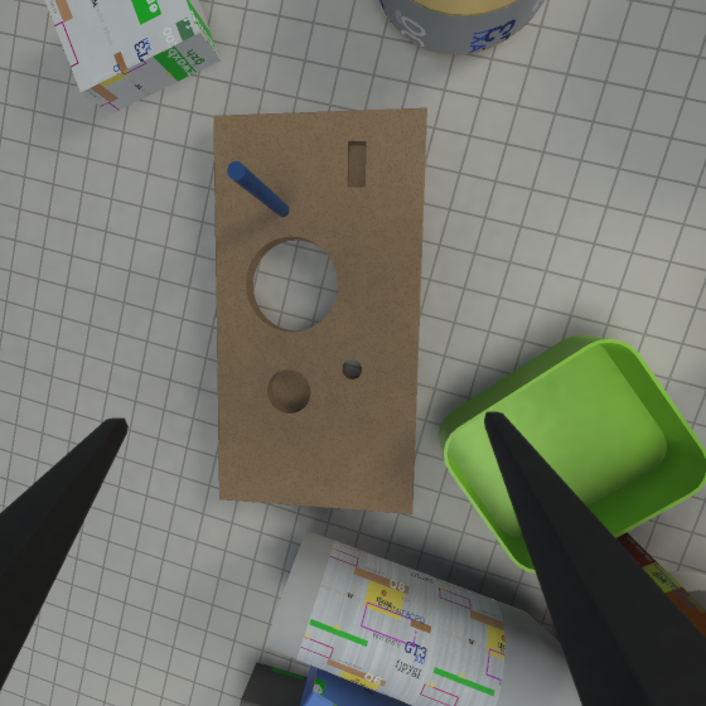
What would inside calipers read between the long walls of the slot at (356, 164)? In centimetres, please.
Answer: 0.9
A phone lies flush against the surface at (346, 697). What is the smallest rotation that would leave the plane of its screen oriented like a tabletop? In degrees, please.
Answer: 90
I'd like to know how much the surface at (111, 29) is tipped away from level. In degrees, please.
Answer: 0
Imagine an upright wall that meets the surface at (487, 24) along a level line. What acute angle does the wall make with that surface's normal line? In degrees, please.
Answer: 90
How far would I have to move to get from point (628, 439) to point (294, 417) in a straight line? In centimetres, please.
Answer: 16.9
